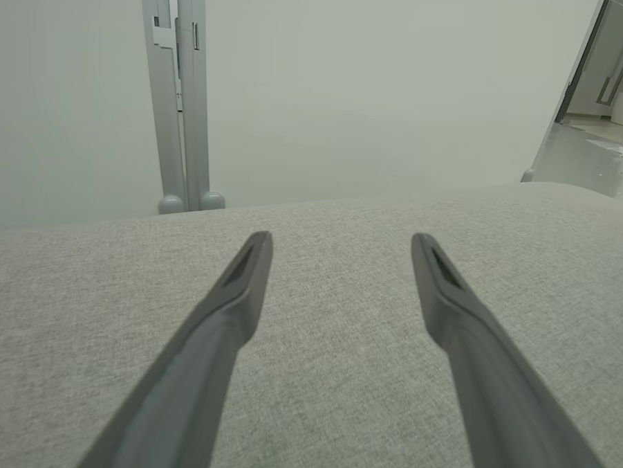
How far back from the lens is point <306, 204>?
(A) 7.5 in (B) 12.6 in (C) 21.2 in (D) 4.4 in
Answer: B
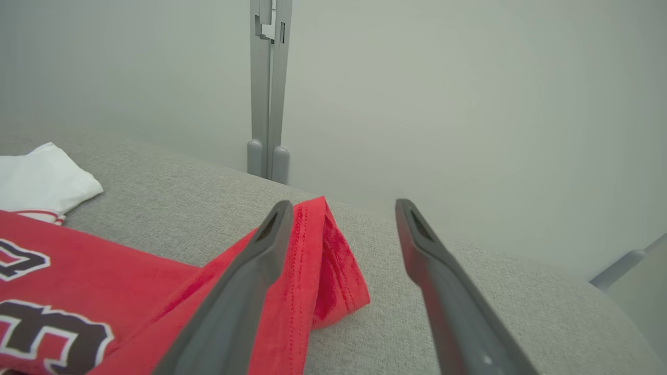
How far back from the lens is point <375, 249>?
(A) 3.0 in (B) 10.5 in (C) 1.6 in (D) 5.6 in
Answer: B
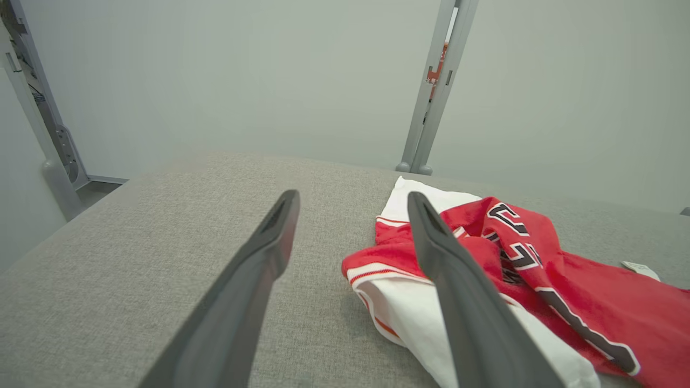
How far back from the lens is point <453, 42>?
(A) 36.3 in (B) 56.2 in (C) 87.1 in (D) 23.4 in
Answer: D
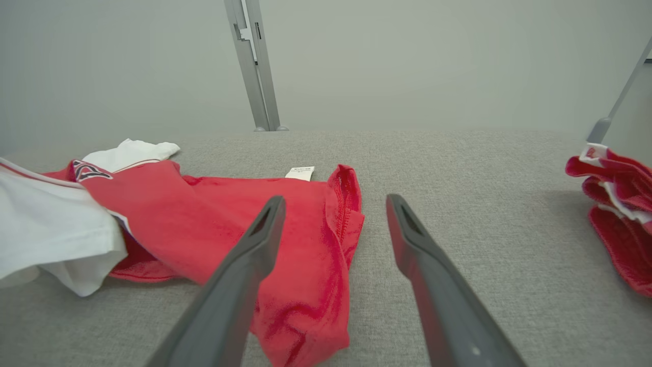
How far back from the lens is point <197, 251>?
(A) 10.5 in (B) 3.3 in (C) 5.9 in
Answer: C
